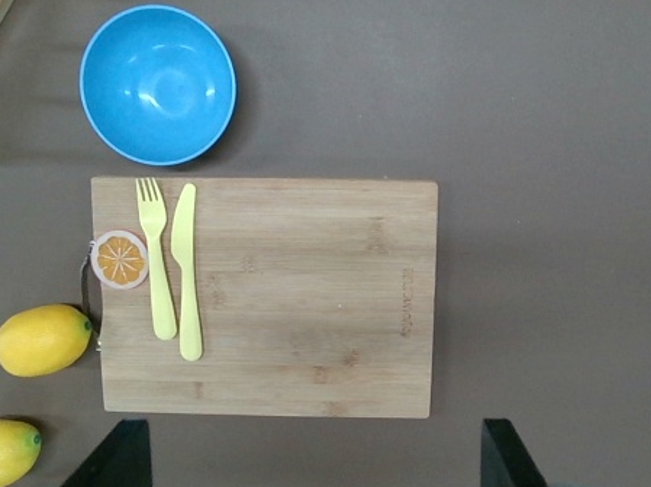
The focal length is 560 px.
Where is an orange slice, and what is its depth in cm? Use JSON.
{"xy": [121, 255], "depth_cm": 53.7}
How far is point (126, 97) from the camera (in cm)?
50.9
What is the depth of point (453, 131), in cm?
53.5
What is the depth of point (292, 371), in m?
0.555
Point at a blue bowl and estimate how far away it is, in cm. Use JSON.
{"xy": [155, 68], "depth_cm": 51.4}
